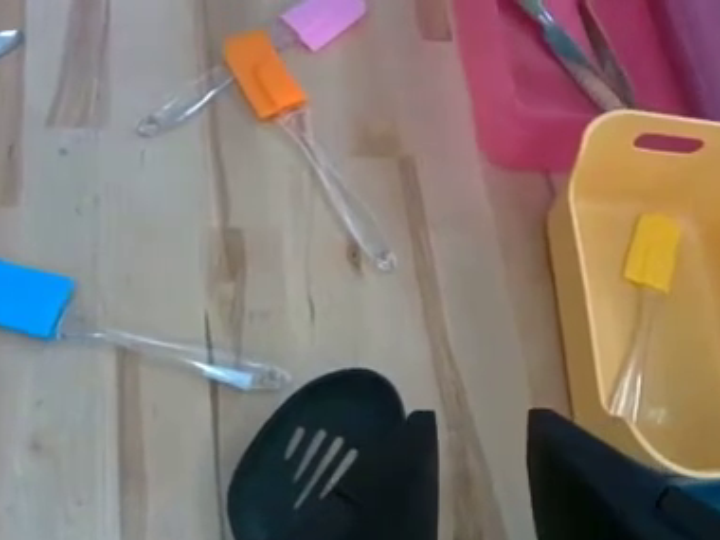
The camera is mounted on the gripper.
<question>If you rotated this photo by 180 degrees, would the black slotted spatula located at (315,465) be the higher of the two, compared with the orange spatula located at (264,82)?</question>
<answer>yes</answer>
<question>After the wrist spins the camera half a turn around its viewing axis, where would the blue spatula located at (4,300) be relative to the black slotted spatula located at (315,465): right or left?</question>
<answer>right</answer>
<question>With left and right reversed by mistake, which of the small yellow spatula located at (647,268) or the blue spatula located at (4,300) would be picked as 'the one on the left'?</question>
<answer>the small yellow spatula</answer>
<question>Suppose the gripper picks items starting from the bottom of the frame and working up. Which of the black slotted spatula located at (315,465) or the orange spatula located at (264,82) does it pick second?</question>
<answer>the orange spatula</answer>
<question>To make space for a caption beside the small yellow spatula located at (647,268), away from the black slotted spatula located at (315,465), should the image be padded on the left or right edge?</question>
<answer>right</answer>
